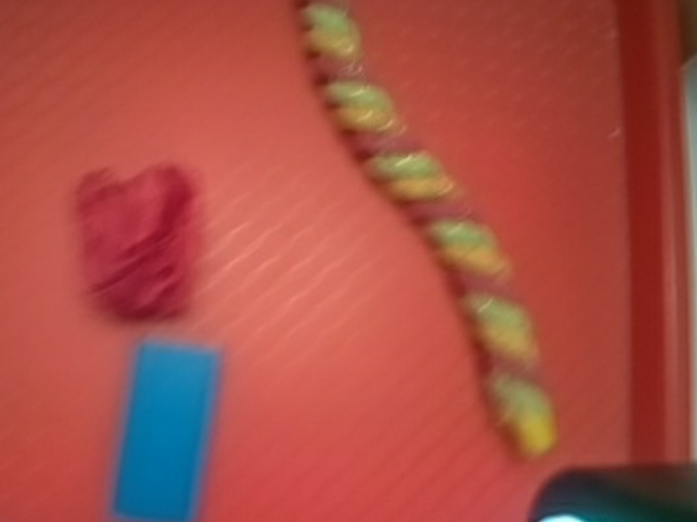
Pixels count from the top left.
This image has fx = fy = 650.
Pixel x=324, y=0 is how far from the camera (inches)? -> 10.3 inches
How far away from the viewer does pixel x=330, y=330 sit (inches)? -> 9.5 inches
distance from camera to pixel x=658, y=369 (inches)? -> 9.5 inches
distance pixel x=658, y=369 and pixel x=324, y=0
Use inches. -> 7.4 inches
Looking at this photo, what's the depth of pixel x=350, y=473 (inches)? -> 9.0 inches
